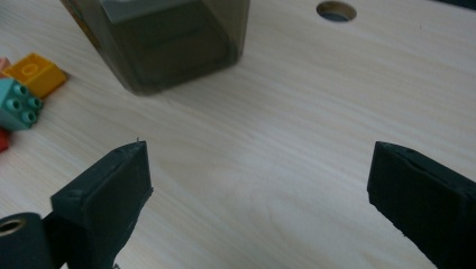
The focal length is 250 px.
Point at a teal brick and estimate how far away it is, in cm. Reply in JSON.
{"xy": [20, 105], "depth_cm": 19.9}
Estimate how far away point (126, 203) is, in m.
0.072
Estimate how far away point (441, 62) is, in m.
0.247
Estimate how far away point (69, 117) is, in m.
0.212
